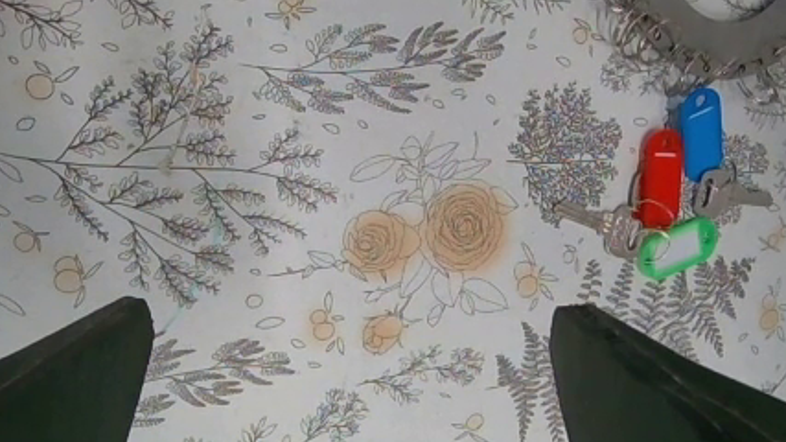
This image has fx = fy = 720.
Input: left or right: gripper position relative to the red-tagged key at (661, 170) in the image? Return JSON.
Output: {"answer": "left"}
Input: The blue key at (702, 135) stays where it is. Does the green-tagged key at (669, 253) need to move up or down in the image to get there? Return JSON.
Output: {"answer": "up"}
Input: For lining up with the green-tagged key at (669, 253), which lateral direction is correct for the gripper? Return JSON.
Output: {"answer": "right"}
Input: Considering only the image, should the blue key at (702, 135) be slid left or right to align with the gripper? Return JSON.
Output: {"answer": "left"}
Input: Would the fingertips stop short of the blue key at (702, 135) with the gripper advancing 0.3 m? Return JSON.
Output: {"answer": false}
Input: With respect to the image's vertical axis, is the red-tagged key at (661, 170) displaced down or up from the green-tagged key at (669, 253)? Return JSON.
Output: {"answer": "up"}
